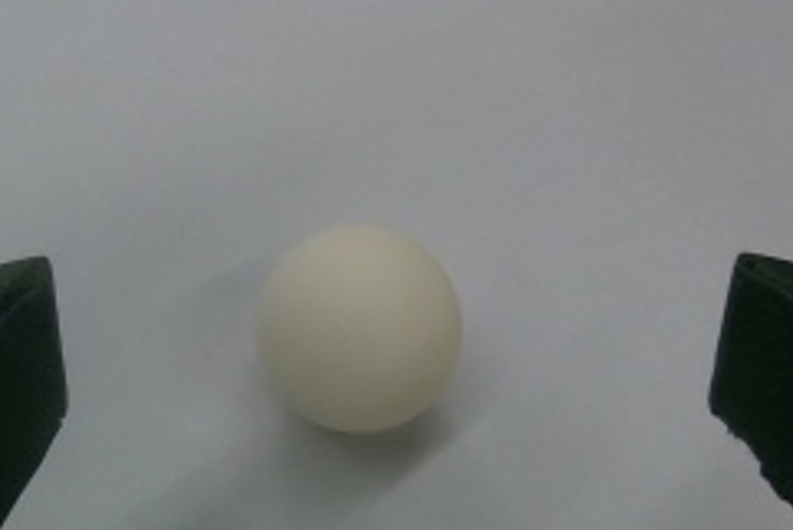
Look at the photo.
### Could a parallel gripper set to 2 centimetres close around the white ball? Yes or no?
No.

